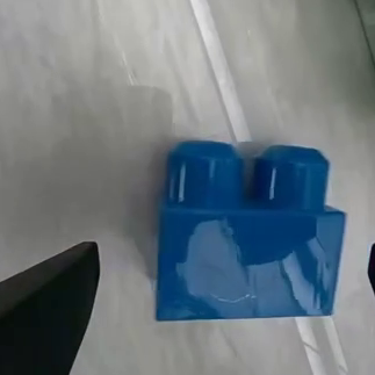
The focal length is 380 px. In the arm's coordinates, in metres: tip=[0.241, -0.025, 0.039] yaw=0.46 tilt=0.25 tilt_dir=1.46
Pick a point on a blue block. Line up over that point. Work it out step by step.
Blue block: pixel (247, 230)
Where the gripper would land: (219, 244)
Error right in the picture ≈ 0.010 m
Error up in the picture ≈ 0.005 m
Picture right, in the arm's axes = (cos(yaw), sin(yaw)) = (cos(0.46), sin(0.46)) = (0.896, 0.444)
Picture up, in the arm's axes = (-sin(yaw), cos(yaw)) = (-0.444, 0.896)
Move = error right × picture right + error up × picture up = 0.010 × (0.896, 0.444) + 0.005 × (-0.444, 0.896) = (0.007, 0.009) m
New position = tip + move = (0.241, -0.025) + (0.007, 0.009) = (0.248, -0.016) m
Length of the move = √(0.007² + 0.009²) = 0.011 m
Already lined up (within 0.02 m)? 0.011 < 0.02, so yes
